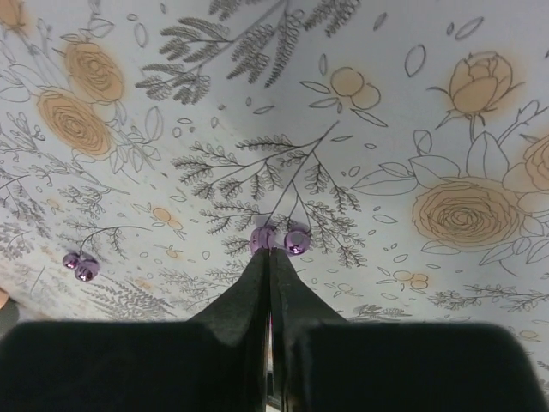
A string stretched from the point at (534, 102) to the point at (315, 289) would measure 15 cm.
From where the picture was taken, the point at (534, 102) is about 11 cm away.
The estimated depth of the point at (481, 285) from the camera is 17 cm.
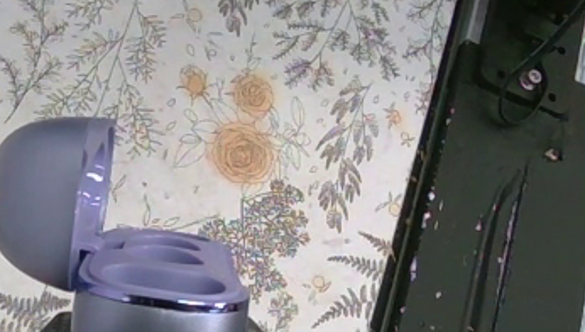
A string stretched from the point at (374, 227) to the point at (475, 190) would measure 8 cm.
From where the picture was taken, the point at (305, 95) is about 49 cm away.
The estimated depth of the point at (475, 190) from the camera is 50 cm.
